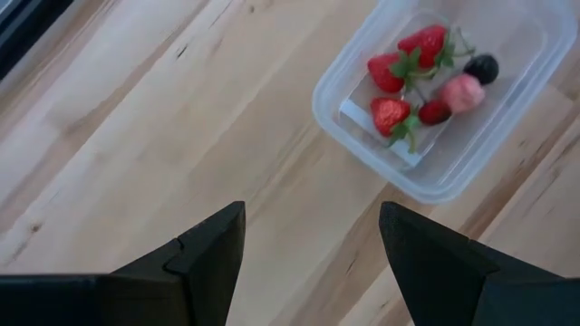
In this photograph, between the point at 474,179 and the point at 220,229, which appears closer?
the point at 220,229

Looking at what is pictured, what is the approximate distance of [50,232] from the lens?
0.25m

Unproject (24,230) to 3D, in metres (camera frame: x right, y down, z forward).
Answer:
(-0.232, 0.056, 0.251)

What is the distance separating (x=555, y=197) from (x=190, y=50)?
34.3 cm

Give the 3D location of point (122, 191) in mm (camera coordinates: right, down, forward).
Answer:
(-147, 22, 253)

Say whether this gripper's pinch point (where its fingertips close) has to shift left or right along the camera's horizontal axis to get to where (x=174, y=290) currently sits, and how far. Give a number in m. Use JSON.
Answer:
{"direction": "left", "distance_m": 0.032}

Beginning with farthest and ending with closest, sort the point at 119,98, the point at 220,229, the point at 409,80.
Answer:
the point at 119,98 → the point at 409,80 → the point at 220,229

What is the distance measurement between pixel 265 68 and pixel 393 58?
10.8cm

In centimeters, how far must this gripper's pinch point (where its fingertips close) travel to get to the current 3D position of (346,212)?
14.8

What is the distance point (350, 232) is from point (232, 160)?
0.388 feet

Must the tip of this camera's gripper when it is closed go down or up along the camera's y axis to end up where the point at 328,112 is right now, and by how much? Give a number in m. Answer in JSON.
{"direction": "up", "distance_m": 0.065}

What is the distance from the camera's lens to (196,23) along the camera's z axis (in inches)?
10.24

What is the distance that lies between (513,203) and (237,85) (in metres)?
0.26

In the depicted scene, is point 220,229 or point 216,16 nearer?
point 220,229

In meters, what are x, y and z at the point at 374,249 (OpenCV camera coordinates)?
(0.070, 0.072, 0.250)

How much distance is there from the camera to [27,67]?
0.26 meters

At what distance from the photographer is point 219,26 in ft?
0.85

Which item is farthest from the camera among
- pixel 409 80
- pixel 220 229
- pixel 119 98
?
pixel 119 98

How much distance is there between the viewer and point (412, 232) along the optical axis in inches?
3.28

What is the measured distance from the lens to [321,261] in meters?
0.25

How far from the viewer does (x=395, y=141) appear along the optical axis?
9.93 inches

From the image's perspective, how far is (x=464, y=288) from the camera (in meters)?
0.06

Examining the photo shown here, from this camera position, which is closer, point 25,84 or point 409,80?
point 409,80

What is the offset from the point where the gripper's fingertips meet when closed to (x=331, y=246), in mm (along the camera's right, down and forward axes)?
(23, 50, 141)

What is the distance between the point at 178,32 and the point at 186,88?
2.03 inches

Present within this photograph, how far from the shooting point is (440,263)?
0.235 feet

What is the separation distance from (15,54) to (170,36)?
13.6cm
